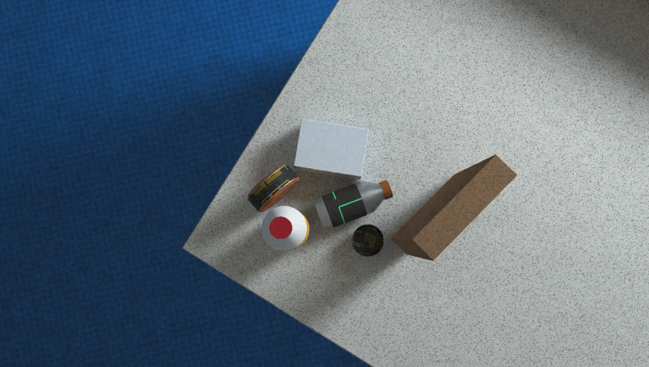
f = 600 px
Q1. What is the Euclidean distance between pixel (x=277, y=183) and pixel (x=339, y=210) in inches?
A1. 4.3

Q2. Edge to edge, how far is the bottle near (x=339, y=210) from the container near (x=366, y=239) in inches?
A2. 0.5

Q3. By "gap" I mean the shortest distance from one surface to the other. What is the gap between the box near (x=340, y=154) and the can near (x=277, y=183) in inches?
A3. 0.2

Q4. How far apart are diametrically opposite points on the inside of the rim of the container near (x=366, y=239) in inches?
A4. 2.0

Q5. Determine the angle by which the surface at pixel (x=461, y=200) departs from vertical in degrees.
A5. 90

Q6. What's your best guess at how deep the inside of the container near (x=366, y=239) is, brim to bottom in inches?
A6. 0.8

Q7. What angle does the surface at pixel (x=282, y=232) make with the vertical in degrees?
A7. 90

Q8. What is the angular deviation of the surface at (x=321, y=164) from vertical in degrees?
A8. 90

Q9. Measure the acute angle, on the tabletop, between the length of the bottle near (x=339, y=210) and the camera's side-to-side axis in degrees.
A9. 21

